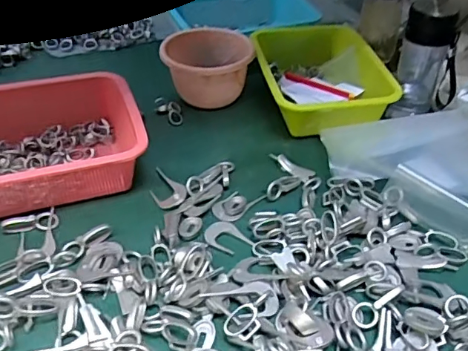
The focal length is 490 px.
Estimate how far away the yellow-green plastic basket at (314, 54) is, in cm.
84.0
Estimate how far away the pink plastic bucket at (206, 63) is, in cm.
81.5
